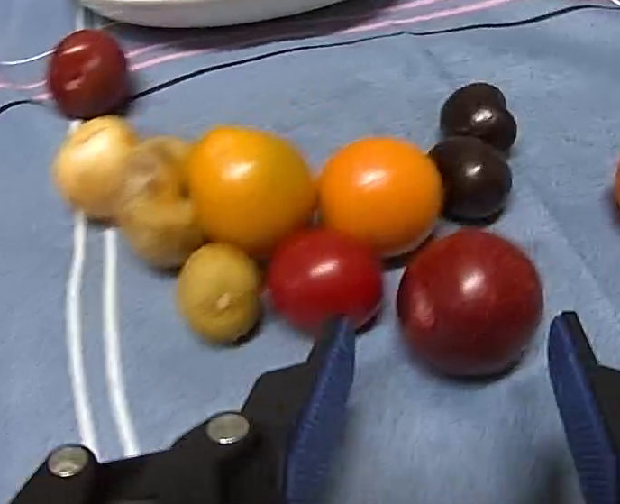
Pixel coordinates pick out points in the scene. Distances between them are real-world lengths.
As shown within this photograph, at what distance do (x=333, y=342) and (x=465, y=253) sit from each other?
0.142ft

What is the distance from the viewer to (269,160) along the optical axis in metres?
0.158

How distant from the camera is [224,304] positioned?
0.152m

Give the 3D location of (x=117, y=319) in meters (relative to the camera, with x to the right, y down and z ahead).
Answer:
(-0.063, 0.023, 0.172)

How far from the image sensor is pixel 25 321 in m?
0.174

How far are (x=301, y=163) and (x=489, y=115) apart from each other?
7.6 centimetres

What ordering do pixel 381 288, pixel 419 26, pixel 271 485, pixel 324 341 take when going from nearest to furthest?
pixel 271 485 < pixel 324 341 < pixel 381 288 < pixel 419 26

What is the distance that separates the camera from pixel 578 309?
0.516 feet

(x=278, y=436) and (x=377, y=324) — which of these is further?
(x=377, y=324)

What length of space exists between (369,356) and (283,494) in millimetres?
83

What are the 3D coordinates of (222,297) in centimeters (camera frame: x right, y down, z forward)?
(-2.5, 1.3, 15.2)

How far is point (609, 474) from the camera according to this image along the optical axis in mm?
70

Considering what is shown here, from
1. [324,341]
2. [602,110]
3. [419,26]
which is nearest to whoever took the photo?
[324,341]

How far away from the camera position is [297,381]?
0.329 feet

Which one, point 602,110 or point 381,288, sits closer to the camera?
point 381,288

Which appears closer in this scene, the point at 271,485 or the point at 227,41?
the point at 271,485

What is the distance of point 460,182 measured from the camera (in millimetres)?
172

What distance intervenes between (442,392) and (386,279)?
4.2cm

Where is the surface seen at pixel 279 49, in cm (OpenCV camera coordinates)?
(-1.8, -9.8, 26.1)

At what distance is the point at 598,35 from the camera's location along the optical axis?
0.248 meters

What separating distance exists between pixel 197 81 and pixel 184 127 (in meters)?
0.032

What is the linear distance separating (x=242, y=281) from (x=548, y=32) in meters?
0.209

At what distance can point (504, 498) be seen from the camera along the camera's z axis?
0.125 meters
